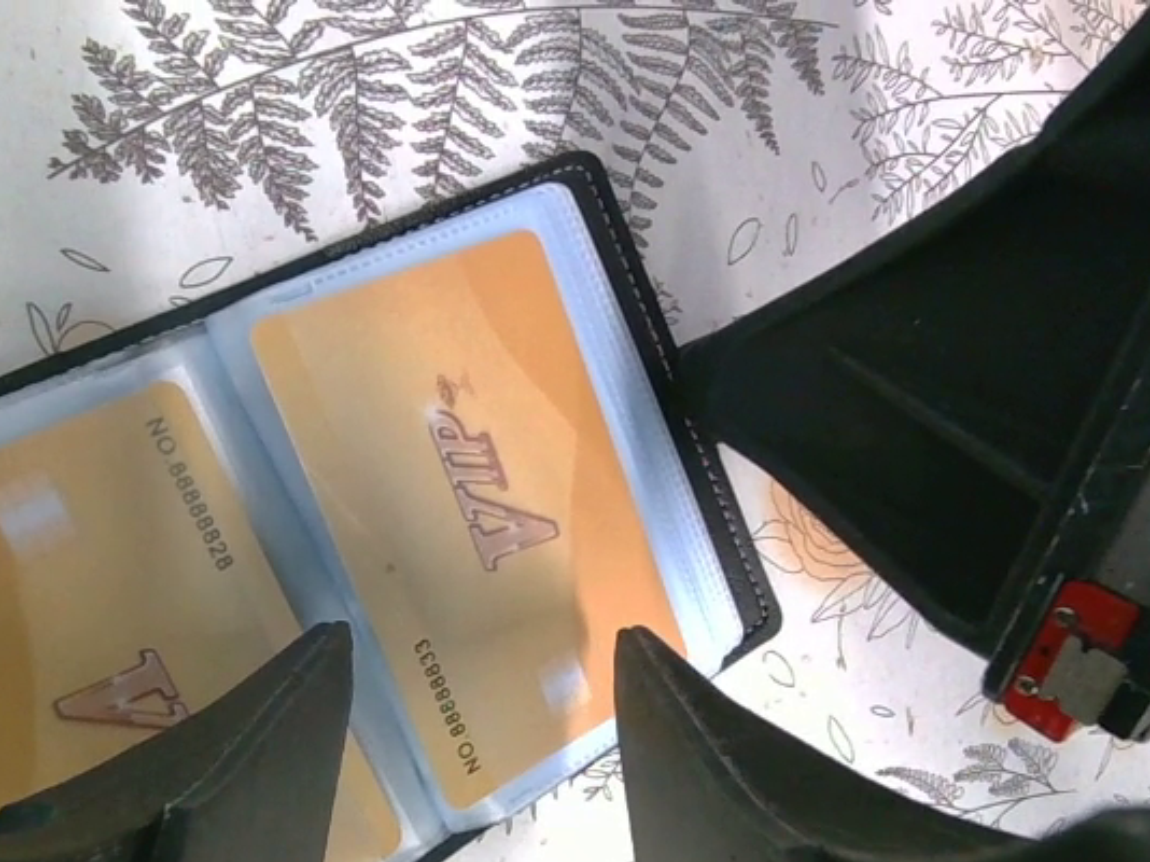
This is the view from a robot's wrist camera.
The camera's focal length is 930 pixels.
1. Roughly how long would you say the gold credit card at pixel 427,376 is (inches)? Tell me briefly.
3.4 inches end to end.
